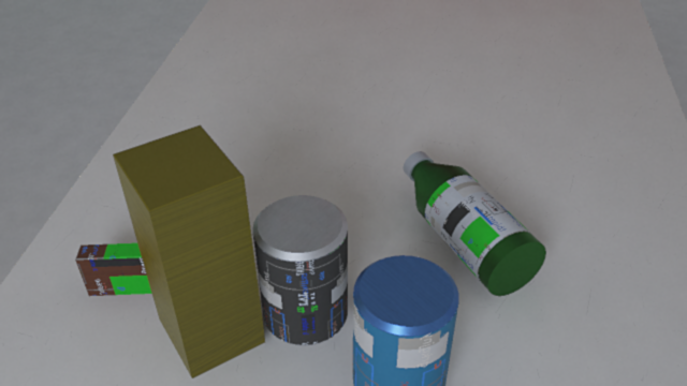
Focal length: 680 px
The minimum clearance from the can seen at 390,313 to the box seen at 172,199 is 3.1 inches.
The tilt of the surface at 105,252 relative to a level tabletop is 1 deg.
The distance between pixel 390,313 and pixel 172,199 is 6.4 inches.
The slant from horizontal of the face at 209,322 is 90 deg.
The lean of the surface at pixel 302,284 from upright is 0 deg.
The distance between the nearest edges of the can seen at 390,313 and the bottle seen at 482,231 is 3.0 inches.
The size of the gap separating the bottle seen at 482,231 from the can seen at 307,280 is 4.3 inches.
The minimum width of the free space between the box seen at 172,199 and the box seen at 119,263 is 1.0 inches.
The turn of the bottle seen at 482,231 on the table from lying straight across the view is 63 deg.
